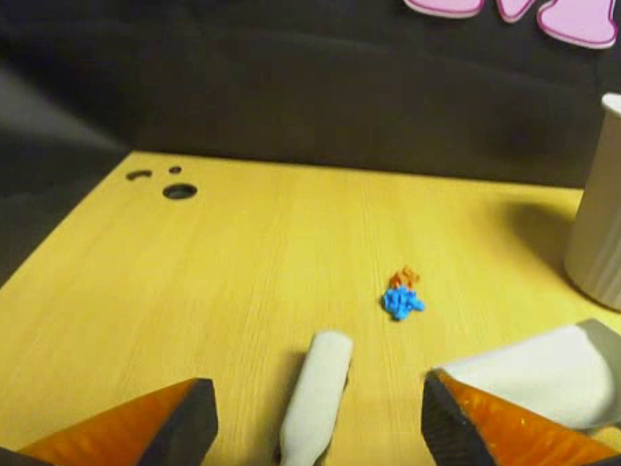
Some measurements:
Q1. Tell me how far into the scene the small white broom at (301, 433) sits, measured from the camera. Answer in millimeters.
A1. approximately 259 mm

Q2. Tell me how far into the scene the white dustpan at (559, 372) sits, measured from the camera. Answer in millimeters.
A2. approximately 344 mm

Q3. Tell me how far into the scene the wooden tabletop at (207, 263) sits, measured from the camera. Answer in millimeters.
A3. approximately 487 mm

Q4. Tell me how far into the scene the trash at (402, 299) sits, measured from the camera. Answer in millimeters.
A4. approximately 442 mm

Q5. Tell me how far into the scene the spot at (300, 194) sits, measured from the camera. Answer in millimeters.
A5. approximately 639 mm

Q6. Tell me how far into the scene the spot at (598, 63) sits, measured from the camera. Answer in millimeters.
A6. approximately 512 mm

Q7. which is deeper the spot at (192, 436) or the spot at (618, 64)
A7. the spot at (618, 64)

